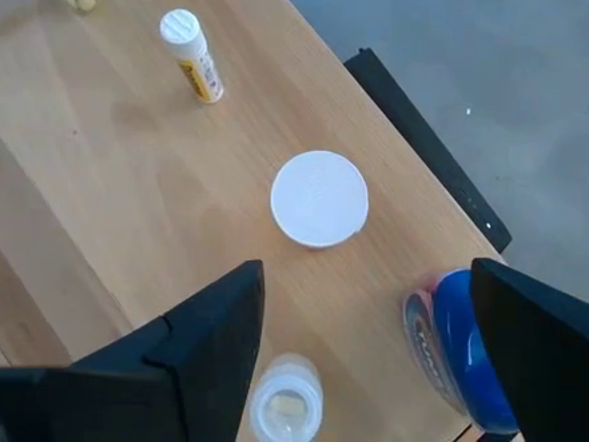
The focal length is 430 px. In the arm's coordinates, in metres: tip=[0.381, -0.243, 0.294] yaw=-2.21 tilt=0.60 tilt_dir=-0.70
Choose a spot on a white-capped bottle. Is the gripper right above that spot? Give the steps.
White-capped bottle: pixel (318, 200)
Spot straight below the gripper: (338, 295)
Error right in the picture ≈ -0.013 m
Error up in the picture ≈ 0.040 m
Picture right, in the arm's axes = (cos(yaw), sin(yaw)) = (cos(-2.21), sin(-2.21)) = (-0.597, -0.803)
Picture up, in the arm's axes = (-sin(yaw), cos(yaw)) = (0.803, -0.597)
Move = error right × picture right + error up × picture up = -0.013 × (-0.597, -0.803) + 0.040 × (0.803, -0.597) = (0.040, -0.013) m
Goal = tip + move = (0.381, -0.243) + (0.040, -0.013) = (0.421, -0.256) m
Length of the move = √(0.040² + (-0.013)²) = 0.042 m
Lined up (within 0.02 m)? 0.042 ≥ 0.02, so no
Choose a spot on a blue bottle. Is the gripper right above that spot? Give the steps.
Blue bottle: pixel (461, 353)
Spot straight below the gripper: (338, 295)
Error right in the picture ≈ 0.044 m
Error up in the picture ≈ -0.026 m
Picture right, in the arm's axes = (cos(yaw), sin(yaw)) = (cos(-2.21), sin(-2.21)) = (-0.597, -0.803)
Picture up, in the arm's axes = (-sin(yaw), cos(yaw)) = (0.803, -0.597)
Move = error right × picture right + error up × picture up = 0.044 × (-0.597, -0.803) + (-0.026) × (0.803, -0.597) = (-0.047, -0.020) m
Goal = tip + move = (0.381, -0.243) + (-0.047, -0.020) = (0.334, -0.263) m
Length of the move = √((-0.047)² + (-0.020)²) = 0.051 m
Lined up (within 0.02 m)? 0.051 ≥ 0.02, so no
